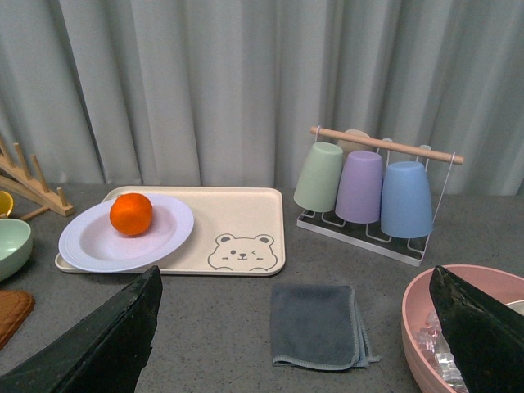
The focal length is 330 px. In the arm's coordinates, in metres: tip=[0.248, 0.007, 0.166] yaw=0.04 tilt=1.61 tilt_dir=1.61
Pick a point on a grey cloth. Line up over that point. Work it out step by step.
Grey cloth: at (315, 323)
Spot straight below the gripper: below the picture
Gap right in the picture ≈ 0.058 m
Gap up in the picture ≈ 0.229 m
Picture right, in the arm's axes = (cos(yaw), sin(yaw)) = (cos(0.04), sin(0.04)) = (0.999, 0.040)
Picture up, in the arm's axes = (-sin(yaw), cos(yaw)) = (-0.040, 0.999)
Move = gap right * picture right + gap up * picture up = 0.058 * (0.999, 0.040) + 0.229 * (-0.040, 0.999) = (0.049, 0.231) m
New position = tip + move = (0.248, 0.007) + (0.049, 0.231) = (0.297, 0.238) m
Length of the move = sqrt(0.049^2 + 0.231^2) = 0.236 m
Lined up to begin with (within 0.02 m)? 0.236 >= 0.02, so no
